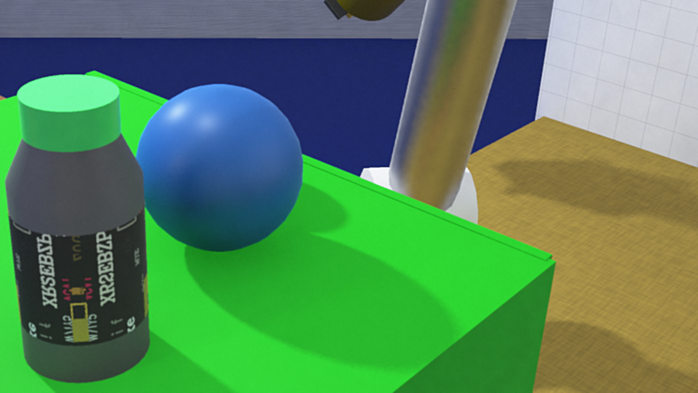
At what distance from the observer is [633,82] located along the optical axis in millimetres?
1278

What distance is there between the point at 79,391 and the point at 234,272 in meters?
0.09

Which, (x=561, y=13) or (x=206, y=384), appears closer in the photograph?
(x=206, y=384)

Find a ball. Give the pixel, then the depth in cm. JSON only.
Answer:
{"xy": [220, 168], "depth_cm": 36.9}

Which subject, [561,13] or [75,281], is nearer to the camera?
[75,281]

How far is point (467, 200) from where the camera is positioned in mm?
816

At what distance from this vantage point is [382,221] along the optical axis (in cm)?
44.0

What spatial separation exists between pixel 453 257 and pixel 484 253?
1.4cm

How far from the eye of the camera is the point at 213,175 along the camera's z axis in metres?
0.37

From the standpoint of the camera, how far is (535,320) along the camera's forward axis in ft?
1.39

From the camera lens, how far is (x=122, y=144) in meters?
0.31

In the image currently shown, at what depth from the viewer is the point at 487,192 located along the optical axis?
116.2cm

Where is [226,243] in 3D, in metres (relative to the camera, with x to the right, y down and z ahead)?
(-0.047, 0.018, 0.387)

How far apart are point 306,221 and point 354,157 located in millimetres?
2451

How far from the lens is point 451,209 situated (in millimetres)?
812

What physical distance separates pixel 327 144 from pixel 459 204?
214.6 cm

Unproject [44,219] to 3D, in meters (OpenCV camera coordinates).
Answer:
(-0.092, 0.007, 0.302)

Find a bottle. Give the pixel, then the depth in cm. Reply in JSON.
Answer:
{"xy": [78, 232], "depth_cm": 30.5}

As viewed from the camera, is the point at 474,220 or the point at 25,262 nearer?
the point at 25,262
